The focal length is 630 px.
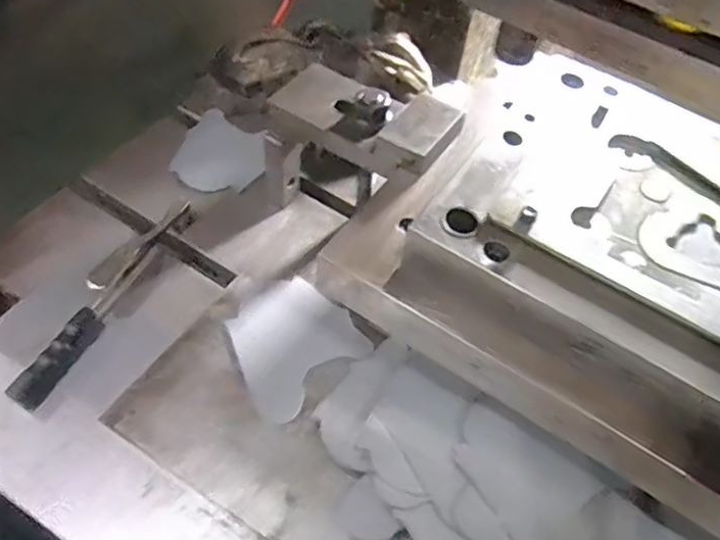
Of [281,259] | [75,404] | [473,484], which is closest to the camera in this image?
[473,484]

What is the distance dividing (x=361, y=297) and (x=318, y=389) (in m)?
0.129

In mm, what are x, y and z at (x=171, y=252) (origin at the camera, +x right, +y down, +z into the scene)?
(-206, -19, 691)

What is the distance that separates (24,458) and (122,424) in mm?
83

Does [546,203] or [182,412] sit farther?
[182,412]

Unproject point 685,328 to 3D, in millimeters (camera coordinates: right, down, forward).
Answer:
(227, 41, 439)

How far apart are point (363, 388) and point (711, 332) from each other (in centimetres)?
28.5

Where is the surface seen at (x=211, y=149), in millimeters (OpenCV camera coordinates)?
(-184, -150, 786)

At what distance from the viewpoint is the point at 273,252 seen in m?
0.705

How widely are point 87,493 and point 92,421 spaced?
6.4 cm

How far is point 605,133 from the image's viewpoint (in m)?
0.552

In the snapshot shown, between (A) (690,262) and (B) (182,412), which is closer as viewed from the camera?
(A) (690,262)

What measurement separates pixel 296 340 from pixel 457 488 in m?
0.226

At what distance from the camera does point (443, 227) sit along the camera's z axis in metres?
0.478

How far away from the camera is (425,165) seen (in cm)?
59.3

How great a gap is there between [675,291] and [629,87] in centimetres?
25.3

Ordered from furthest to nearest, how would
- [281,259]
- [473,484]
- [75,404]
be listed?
1. [281,259]
2. [75,404]
3. [473,484]

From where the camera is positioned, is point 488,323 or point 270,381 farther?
point 270,381

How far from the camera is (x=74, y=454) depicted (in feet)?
1.823

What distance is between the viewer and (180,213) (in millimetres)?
718

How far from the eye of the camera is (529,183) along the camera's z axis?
20.07 inches

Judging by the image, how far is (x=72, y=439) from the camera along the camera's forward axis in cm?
56.2

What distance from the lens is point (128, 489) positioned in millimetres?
540
